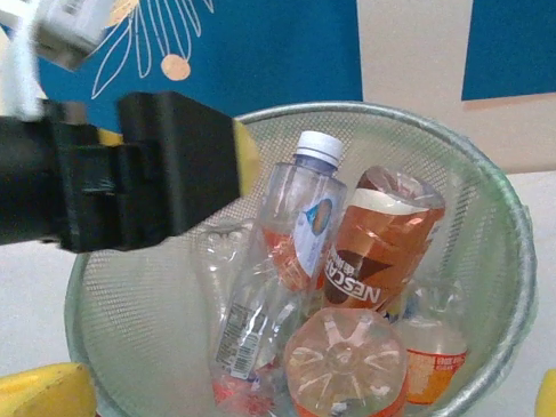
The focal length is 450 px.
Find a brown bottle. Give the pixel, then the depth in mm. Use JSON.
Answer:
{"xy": [385, 239], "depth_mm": 269}

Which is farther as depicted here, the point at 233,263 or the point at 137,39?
the point at 137,39

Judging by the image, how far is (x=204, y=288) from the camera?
1.192ft

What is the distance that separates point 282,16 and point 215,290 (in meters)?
0.324

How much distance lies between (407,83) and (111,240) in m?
0.463

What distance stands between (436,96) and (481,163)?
12.89 inches

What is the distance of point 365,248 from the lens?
0.275 m

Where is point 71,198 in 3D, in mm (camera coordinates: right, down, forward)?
(-79, -4, 177)

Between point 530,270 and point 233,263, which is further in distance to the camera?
point 233,263

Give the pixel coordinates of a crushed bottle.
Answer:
[244,319]

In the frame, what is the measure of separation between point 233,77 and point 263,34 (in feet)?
0.225

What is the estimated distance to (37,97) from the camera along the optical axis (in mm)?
185

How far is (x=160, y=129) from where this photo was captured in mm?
186

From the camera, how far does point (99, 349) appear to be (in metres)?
0.249

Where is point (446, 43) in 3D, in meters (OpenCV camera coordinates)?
(0.195, -0.190, 0.511)

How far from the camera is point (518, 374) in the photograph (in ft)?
1.430

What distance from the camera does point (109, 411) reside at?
0.671ft

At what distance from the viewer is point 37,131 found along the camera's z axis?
183mm

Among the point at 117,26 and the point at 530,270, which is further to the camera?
the point at 117,26
